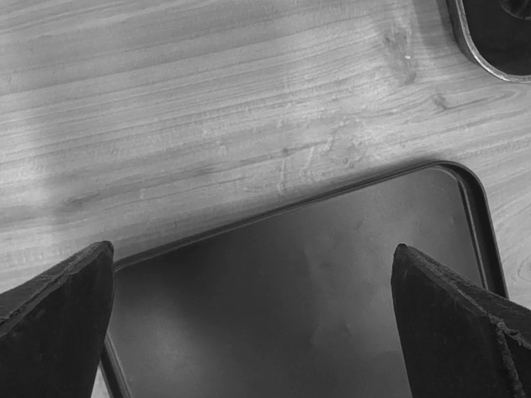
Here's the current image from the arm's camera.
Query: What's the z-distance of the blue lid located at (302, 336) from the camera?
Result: 251 mm
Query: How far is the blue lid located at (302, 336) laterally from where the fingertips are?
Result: Right by 23 mm
